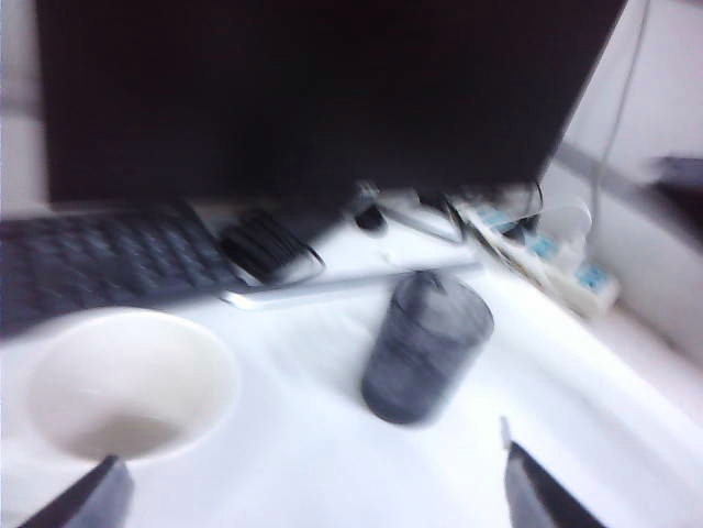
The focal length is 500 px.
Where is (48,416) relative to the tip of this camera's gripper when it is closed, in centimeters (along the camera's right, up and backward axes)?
(-13.1, -3.0, -13.0)

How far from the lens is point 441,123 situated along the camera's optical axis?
0.482 meters

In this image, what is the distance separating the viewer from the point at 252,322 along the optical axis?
1.411 ft

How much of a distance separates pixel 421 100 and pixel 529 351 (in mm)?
270

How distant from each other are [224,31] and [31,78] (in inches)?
4.71

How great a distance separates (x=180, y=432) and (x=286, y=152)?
23.9 centimetres

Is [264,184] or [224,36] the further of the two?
[264,184]

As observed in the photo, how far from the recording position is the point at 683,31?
665 millimetres

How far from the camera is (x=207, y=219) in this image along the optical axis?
0.505 m

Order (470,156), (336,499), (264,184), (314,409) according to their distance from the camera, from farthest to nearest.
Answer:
(470,156)
(264,184)
(314,409)
(336,499)

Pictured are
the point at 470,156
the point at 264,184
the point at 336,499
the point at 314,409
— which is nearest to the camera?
the point at 336,499

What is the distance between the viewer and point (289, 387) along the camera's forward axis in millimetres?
383

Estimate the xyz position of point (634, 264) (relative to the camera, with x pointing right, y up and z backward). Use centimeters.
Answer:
(40.3, 0.1, -73.9)

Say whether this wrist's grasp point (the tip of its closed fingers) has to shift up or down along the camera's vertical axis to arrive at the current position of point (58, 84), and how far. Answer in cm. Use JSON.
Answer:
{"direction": "up", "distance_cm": 14.7}

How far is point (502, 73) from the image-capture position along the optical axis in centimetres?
48.2

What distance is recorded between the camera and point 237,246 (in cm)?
46.3

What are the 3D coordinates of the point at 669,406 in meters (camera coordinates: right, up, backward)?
(0.307, -0.140, -0.497)

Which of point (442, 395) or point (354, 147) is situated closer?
point (442, 395)

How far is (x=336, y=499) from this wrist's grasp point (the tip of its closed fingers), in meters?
0.251

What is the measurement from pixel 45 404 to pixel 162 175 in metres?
0.200

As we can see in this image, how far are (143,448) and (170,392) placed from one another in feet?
0.139

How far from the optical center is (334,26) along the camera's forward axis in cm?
36.8

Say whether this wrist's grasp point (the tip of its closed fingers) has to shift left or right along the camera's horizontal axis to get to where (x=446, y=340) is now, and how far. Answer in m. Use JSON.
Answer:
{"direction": "right", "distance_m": 0.065}

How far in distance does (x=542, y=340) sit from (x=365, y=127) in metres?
0.290

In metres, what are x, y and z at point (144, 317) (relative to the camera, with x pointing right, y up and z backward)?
(-0.104, -0.025, -0.240)

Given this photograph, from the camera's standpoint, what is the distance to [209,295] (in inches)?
16.33

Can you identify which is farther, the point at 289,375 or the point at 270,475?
the point at 289,375
